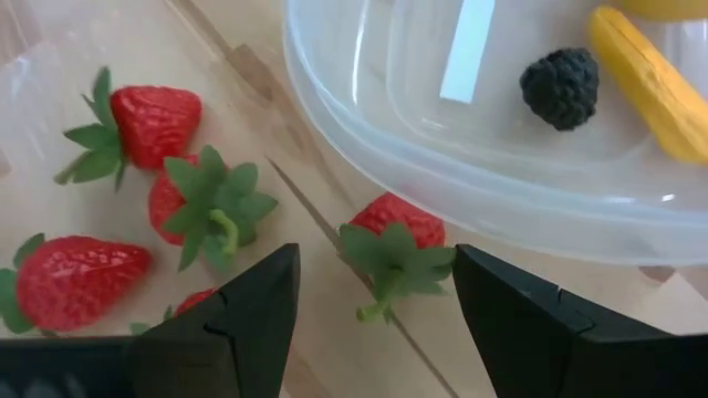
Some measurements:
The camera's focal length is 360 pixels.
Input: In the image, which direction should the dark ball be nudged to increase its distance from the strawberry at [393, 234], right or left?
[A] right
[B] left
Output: A
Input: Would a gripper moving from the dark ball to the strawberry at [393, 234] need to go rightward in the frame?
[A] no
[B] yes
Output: A
